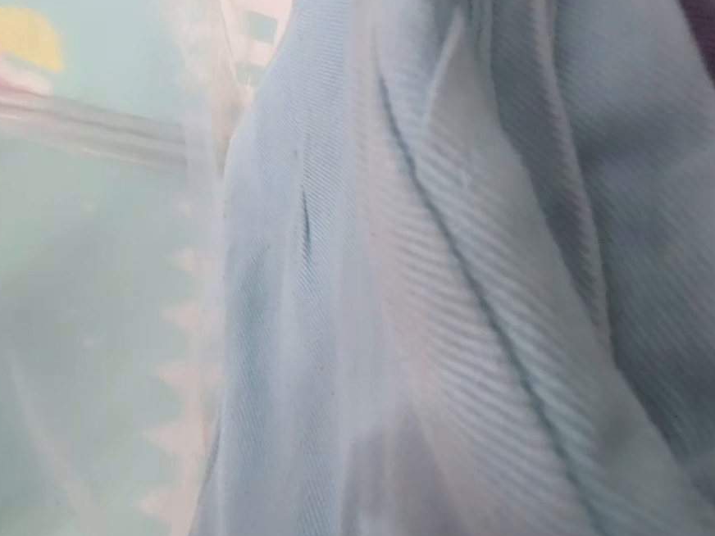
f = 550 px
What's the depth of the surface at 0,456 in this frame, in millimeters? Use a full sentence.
The z-distance from the camera to the surface at 0,456 is 512 millimeters.
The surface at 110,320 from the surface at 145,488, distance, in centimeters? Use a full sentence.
Measured in 3D, the distance from the surface at 110,320 to the surface at 145,488 is 16.2 centimeters.
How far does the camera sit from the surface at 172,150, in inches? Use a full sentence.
The estimated depth of the surface at 172,150 from the camera is 26.0 inches.
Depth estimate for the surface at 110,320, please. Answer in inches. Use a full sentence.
The distance from the camera to the surface at 110,320 is 23.1 inches.
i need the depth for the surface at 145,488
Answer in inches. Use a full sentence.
Measured from the camera, the surface at 145,488 is 21.1 inches away.
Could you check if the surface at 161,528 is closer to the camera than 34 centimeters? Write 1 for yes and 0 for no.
0
